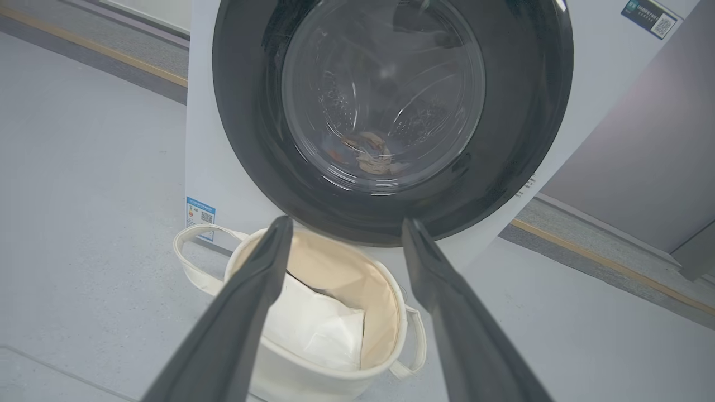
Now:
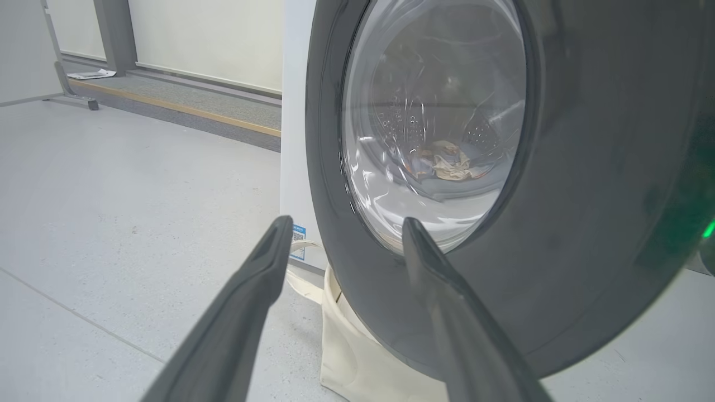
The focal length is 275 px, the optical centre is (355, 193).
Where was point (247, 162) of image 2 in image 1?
[157, 118]
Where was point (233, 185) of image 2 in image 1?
[136, 143]
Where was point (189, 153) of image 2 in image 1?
[81, 97]
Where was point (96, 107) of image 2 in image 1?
out of view
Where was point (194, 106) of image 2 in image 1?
[92, 39]
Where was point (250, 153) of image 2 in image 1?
[162, 107]
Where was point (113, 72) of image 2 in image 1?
out of view
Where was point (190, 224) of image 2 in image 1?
[72, 188]
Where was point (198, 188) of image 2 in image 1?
[88, 143]
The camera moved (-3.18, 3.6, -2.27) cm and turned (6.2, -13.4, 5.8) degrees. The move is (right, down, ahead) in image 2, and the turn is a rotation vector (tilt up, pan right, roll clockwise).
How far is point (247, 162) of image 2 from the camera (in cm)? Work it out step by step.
Match in image 1: (157, 118)
Lens distortion: small
Without the rotation = (157, 118) rotated by (-6.2, 13.4, -5.8) degrees = (240, 171)
Disparity in y = 171 - 162 = 9 px, too small to triangulate
Depth by eye ≈ 123.1 cm
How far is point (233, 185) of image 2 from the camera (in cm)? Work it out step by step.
Match in image 1: (136, 143)
Lens distortion: small
Without the rotation = (136, 143) rotated by (-6.2, 13.4, -5.8) degrees = (225, 194)
Disparity in y = 194 - 185 = 9 px, too small to triangulate
Depth by eye ≈ 106.2 cm
